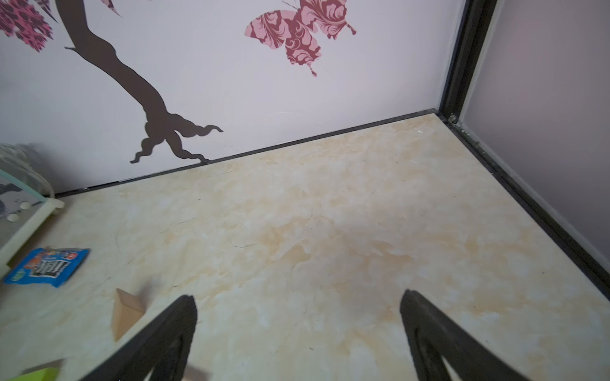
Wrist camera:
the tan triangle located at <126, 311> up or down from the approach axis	down
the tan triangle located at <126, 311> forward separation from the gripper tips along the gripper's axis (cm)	11.2
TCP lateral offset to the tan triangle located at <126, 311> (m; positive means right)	-0.220
